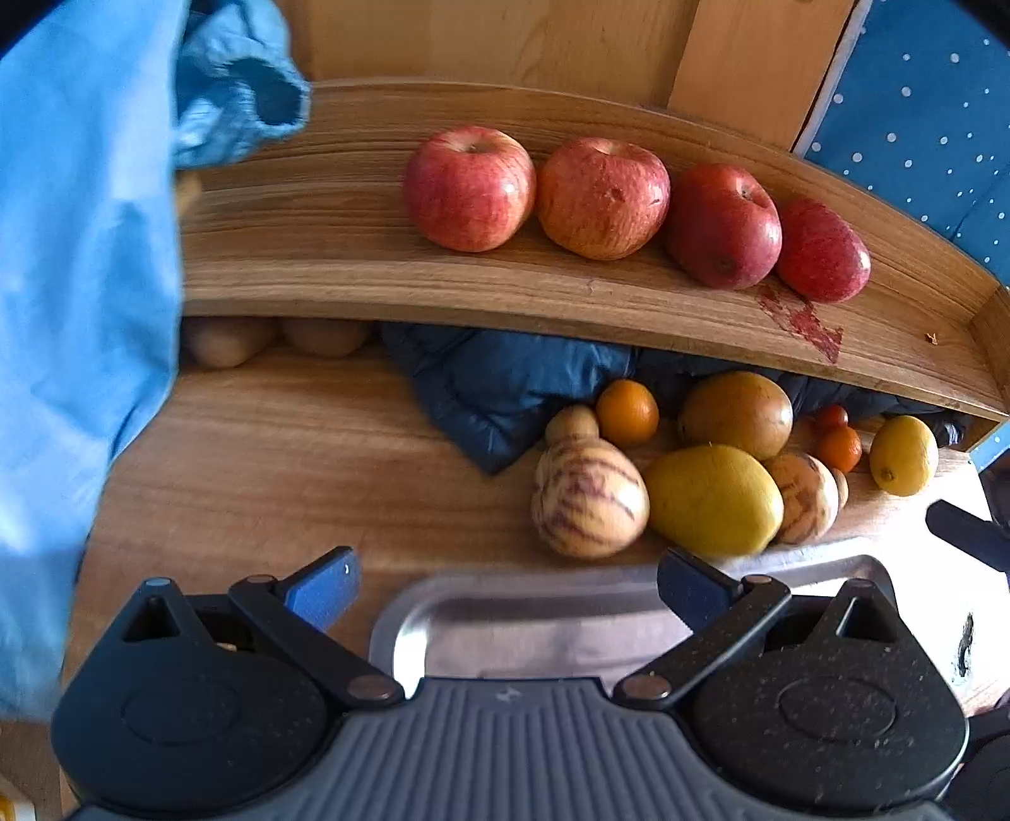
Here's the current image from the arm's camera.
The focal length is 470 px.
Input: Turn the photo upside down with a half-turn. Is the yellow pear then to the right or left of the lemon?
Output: Right
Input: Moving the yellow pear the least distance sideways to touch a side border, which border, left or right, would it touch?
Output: Right
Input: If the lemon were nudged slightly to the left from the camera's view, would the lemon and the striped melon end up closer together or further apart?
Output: Closer together
